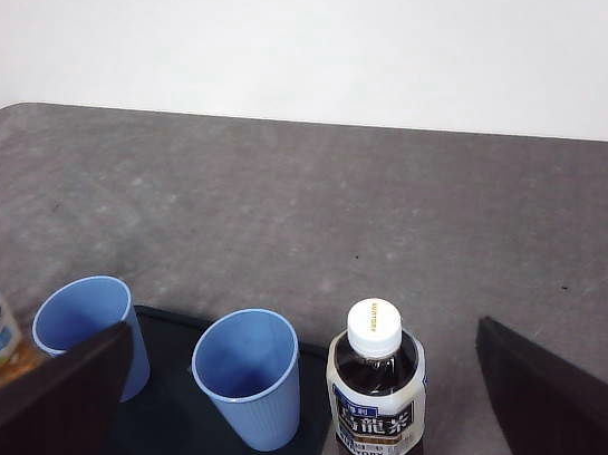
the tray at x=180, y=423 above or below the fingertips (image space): below
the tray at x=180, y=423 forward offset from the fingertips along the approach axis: 26.0 centimetres
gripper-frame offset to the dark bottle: 4.1 centimetres right; 13.6 centimetres down; 12.7 centimetres forward
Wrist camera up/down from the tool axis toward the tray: down
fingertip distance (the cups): 42.0 centimetres
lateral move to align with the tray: 11.5 centimetres left
